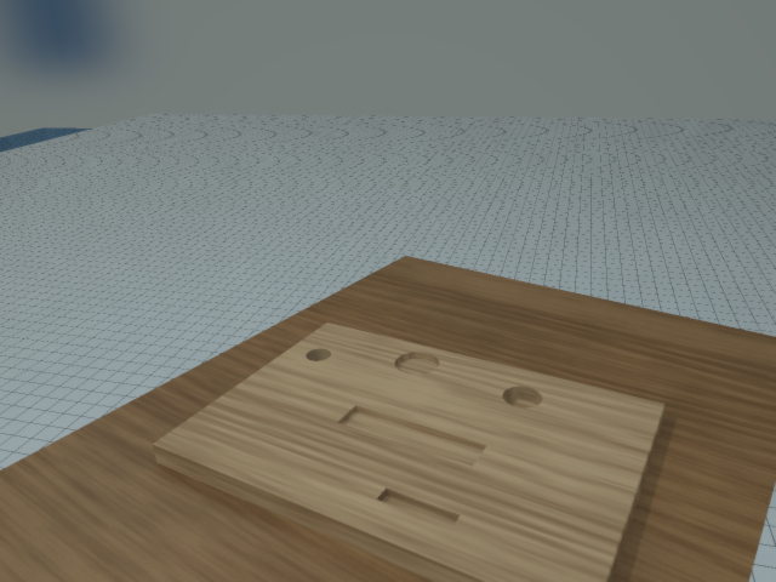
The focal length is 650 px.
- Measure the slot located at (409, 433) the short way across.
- approx. 1.4 cm
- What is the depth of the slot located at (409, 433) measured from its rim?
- approx. 0.3 cm
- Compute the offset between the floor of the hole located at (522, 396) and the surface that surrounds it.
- approx. 0.8 cm
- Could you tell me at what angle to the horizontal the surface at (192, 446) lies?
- approx. 0°
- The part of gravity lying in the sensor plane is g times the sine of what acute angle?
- approx. 66°
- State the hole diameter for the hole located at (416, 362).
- approx. 2.2 cm
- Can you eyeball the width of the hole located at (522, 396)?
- approx. 1.7 cm
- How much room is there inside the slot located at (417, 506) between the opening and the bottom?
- approx. 0.4 cm
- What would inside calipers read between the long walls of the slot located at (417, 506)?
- approx. 0.7 cm
